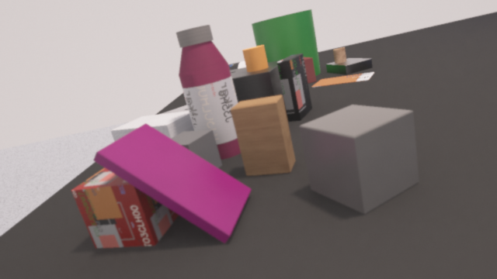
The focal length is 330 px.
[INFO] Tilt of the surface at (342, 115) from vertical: 90°
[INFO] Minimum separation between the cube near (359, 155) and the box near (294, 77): 0.14 m
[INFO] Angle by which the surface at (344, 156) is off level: 90°
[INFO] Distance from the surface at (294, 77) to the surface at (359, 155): 0.20 m
